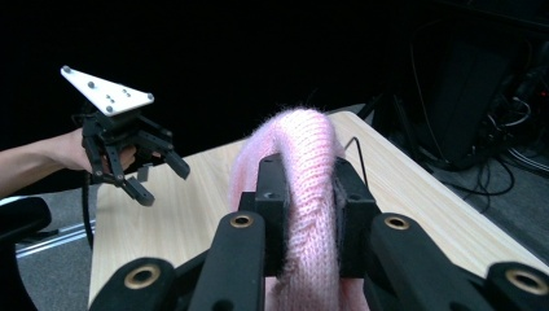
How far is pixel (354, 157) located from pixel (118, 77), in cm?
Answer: 93.8 centimetres.
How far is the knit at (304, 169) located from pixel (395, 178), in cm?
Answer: 49.3 centimetres.
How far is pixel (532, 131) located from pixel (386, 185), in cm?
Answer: 153.9 centimetres.
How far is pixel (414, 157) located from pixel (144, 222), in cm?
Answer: 144.9 centimetres.
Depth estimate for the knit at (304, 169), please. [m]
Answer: 0.089 metres.
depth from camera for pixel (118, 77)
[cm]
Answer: 105.6 centimetres.
